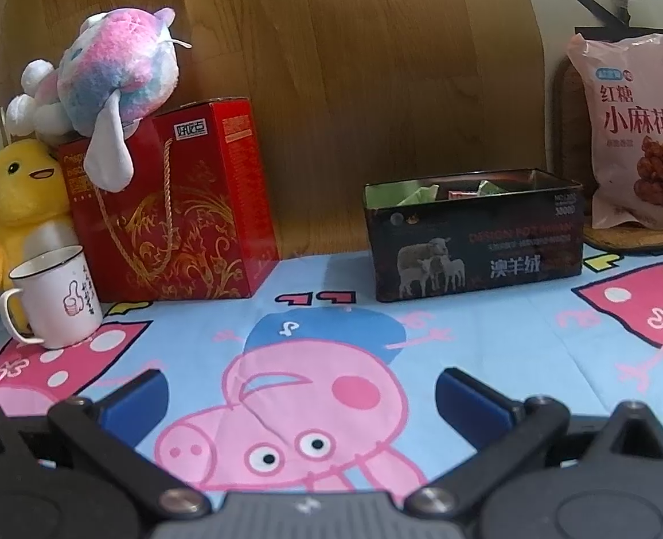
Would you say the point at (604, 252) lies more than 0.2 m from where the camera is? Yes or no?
Yes
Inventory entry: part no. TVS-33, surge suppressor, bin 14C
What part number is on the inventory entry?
The part number is TVS-33.
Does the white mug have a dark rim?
Yes, a dark rim.
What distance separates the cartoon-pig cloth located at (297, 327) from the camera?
It's roughly 0.353 m from the lens.
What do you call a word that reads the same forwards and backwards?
It's called a palindrome.
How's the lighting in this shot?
It's a bit dim and uneven, but the main objects are still easy to make out.
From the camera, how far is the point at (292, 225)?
About 0.528 m.
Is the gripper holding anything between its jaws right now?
No, the jaws are open with nothing gripped between them.
